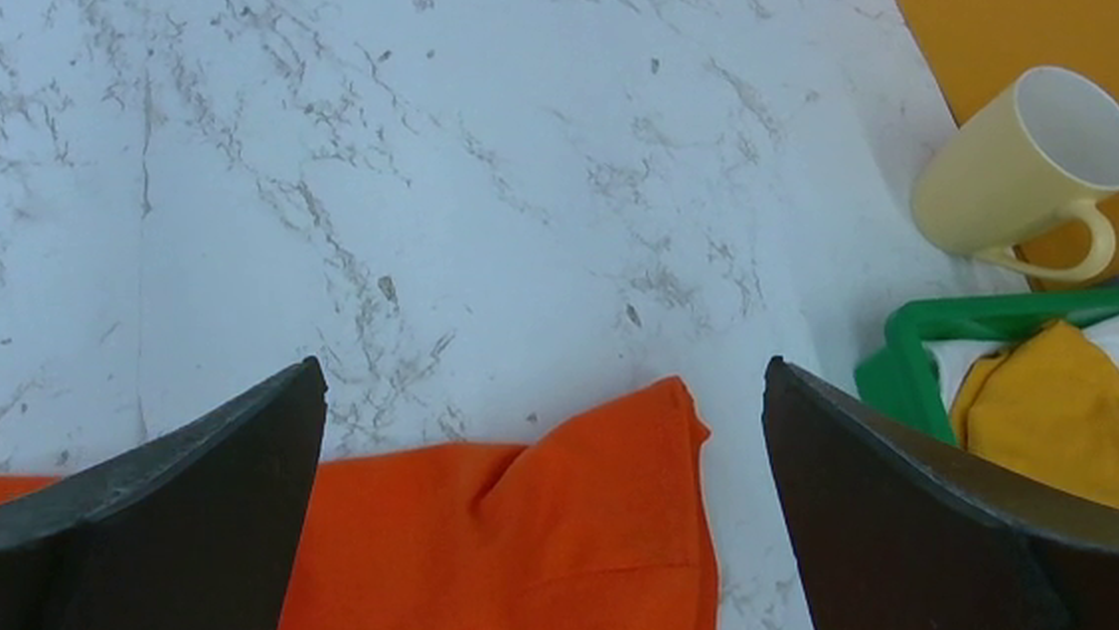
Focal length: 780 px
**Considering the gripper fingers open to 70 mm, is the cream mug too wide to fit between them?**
yes

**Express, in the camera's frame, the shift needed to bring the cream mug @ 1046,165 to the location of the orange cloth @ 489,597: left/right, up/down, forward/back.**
279 mm to the left, then 182 mm down, then 96 mm back

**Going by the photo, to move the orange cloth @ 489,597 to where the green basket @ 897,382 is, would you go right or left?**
right

